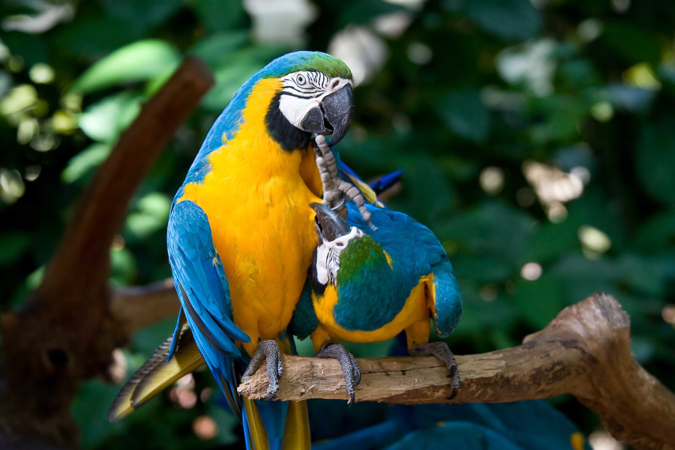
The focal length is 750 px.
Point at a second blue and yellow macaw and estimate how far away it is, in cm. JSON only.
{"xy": [377, 287], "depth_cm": 87.6}
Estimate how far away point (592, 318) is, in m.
1.15
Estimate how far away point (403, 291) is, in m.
0.91
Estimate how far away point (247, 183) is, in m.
0.89
